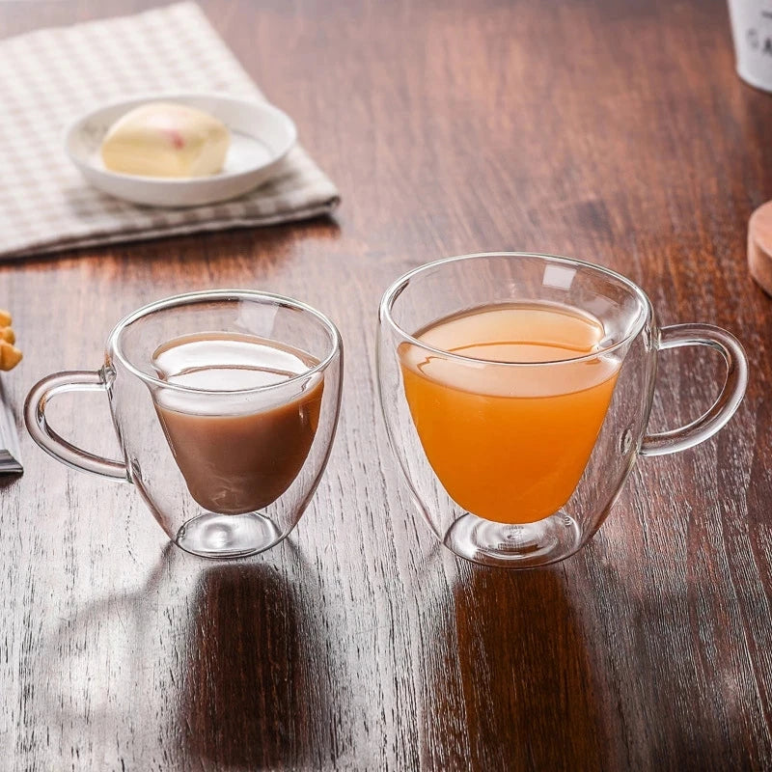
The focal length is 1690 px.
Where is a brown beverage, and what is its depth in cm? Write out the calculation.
Location: (235, 417)
Opposite edges: (214, 332), (261, 508)
Span in the image = √((261 − 214)² + (508 − 332)²) = 182 px
Actual span ≈ 5.9 cm
Depth = focal length × actual span ÷ span in the image = 1690 × 5.9 ÷ 182 = 54.8 cm
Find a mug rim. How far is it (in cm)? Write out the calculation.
Location: (544, 256)
Opposite edges: (380, 304), (652, 310)
Span in the image = √((652 − 380)² + (310 − 304)²) = 272 px
Actual span ≈ 9.0 cm
Depth = focal length × actual span ÷ span in the image = 1690 × 9.0 ÷ 272 = 55.9 cm
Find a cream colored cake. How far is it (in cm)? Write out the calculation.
Location: (166, 142)
Opposite edges: (102, 143), (230, 141)
Span in the image = √((230 − 102)² + (143 − 141)²) = 128 px
Actual span ≈ 6.3 cm
Depth = focal length × actual span ÷ span in the image = 1690 × 6.3 ÷ 128 = 83.2 cm
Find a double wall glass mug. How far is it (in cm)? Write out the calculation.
Location: (528, 398)
Opposite edges: (389, 435), (736, 340)
Span in the image = √((736 − 389)² + (435 − 340)²) = 360 px
Actual span ≈ 11.9 cm
Depth = focal length × actual span ÷ span in the image = 1690 × 11.9 ÷ 360 = 55.9 cm
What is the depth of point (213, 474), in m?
0.548
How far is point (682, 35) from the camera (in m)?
1.090
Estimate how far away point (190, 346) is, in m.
0.561
